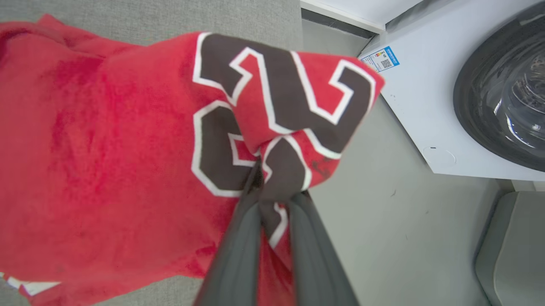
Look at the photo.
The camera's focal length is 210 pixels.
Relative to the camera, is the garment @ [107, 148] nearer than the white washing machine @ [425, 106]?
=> yes
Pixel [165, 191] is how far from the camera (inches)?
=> Close to 5.1 inches.
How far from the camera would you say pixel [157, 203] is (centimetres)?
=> Pixel [157, 203] sits about 13.0 centimetres away.
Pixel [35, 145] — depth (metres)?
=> It's about 0.110 metres away.
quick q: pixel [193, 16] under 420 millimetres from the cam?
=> yes
